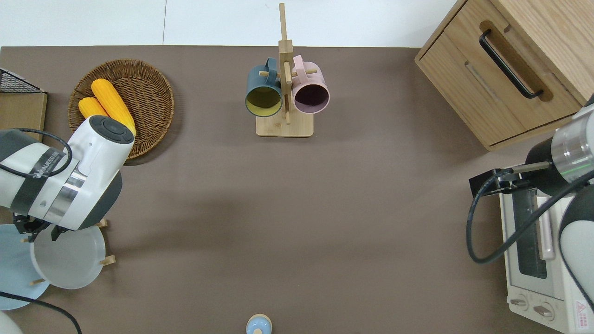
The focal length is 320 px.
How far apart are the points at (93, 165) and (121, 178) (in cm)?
5.8
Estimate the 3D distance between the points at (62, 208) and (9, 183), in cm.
6.5
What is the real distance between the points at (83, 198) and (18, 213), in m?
0.247
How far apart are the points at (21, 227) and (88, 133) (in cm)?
27.9
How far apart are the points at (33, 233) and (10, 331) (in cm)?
35.1
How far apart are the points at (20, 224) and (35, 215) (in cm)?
20.7
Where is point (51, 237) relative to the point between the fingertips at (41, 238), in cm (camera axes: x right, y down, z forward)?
1.4, 0.0, 1.0
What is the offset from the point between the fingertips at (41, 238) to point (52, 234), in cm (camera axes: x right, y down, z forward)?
1.3, -0.5, 1.2
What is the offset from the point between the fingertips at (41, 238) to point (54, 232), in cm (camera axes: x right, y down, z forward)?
2.2, -1.2, 0.5
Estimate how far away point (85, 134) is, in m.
0.484
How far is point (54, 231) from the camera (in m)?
0.676
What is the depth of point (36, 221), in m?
0.623
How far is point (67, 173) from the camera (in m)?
0.445
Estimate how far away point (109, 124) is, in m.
0.508
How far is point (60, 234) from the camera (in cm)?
67.9
